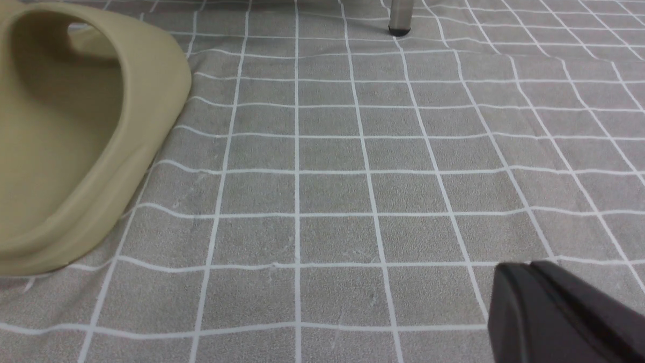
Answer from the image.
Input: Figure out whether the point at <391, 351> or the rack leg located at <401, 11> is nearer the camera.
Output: the point at <391, 351>
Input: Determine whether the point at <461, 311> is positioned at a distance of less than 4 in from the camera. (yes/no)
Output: no
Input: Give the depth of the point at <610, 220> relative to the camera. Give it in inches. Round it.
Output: around 12 in
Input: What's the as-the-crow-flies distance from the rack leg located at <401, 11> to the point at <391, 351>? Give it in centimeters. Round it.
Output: around 36 cm
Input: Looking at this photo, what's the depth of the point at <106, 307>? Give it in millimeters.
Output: around 243 mm
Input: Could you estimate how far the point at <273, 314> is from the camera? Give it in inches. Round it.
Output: around 10 in
